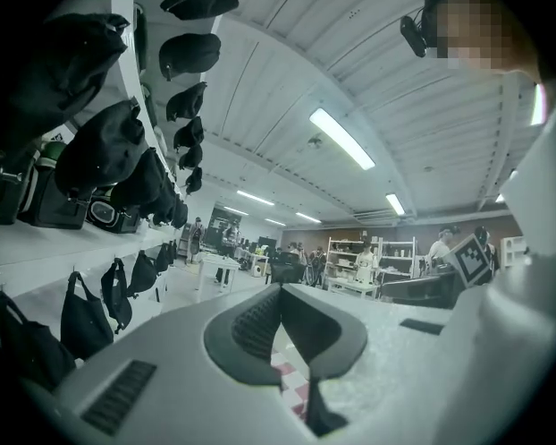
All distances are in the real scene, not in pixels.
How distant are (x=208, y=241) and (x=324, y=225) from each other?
4201mm

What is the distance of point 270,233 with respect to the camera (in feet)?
15.94

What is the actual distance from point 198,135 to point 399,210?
154.88 inches

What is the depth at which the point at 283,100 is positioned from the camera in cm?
132.3

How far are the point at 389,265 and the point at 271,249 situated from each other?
3.76 m

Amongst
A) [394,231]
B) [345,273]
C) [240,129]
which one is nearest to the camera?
[240,129]

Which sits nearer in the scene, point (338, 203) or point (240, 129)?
point (240, 129)

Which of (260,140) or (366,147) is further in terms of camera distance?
(260,140)

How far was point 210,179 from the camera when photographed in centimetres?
381.4

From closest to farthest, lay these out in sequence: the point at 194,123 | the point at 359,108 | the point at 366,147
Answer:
the point at 194,123
the point at 359,108
the point at 366,147

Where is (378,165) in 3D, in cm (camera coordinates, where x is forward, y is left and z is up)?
(198.4, -181.2, 101.6)

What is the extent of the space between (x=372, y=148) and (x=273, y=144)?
158.4cm

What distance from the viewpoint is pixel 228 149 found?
223.0 centimetres

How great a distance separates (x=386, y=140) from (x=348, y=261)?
3.84 metres

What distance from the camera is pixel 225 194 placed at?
4.37 metres

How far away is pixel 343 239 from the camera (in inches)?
182.55

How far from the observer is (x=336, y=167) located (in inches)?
95.30

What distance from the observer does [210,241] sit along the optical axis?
4193mm

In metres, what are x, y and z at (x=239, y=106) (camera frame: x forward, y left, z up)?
(1.486, 0.541, 1.612)

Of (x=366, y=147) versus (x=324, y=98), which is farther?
(x=366, y=147)

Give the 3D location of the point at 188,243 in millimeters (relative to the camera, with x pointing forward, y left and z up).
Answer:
(3890, 2916, -688)

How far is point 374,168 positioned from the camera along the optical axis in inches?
83.00

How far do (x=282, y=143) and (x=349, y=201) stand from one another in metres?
2.72
